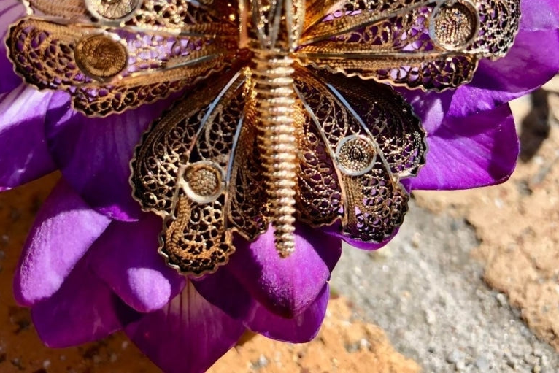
- Estimate the distance that separates the butterfly upper wing located at [119, 15] and the butterfly brooch located at [265, 61]. Measure in centimeters.
- Approximately 1.6 cm
- Give the depth of the butterfly brooch relative to the camera. Measure in centimeters.
- Approximately 11.6 cm
- From where this photo was taken, how far away is the butterfly upper wing located at [119, 15], in centimeters?
- Approximately 11.2 cm
